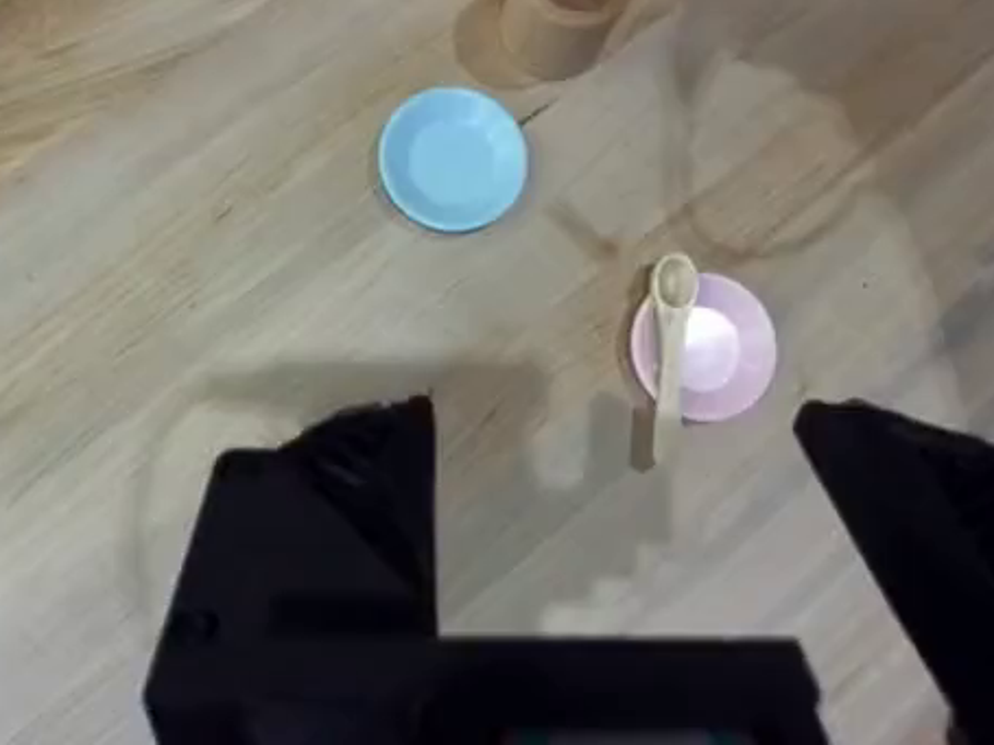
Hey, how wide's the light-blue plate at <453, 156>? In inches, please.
3.2 in

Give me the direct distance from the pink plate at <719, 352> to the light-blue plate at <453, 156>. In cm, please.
17.9 cm

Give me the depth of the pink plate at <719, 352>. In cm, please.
42.8 cm

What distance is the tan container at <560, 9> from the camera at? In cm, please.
38.7 cm

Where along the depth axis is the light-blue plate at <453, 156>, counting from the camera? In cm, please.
43.0 cm

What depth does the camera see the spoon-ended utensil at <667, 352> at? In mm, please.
421 mm

